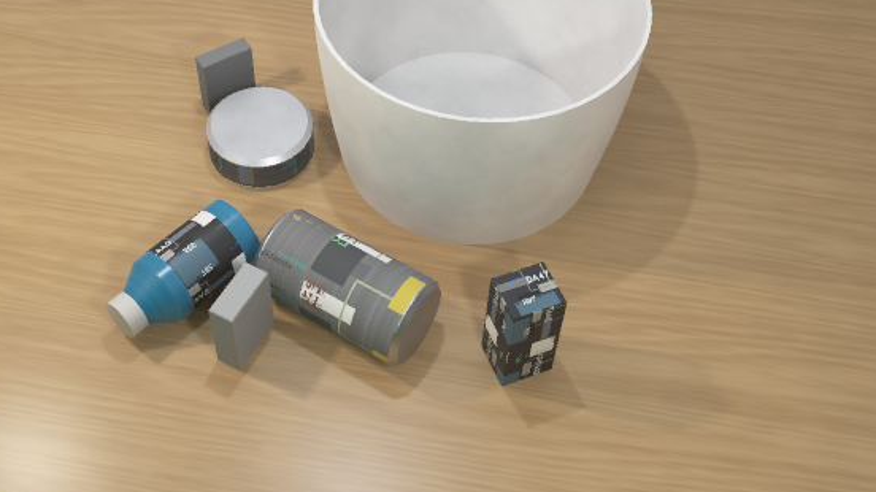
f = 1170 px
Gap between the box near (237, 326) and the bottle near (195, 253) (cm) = 2.1
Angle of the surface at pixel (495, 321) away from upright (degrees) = 0
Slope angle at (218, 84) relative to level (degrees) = 90
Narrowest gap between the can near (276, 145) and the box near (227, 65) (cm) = 1.2
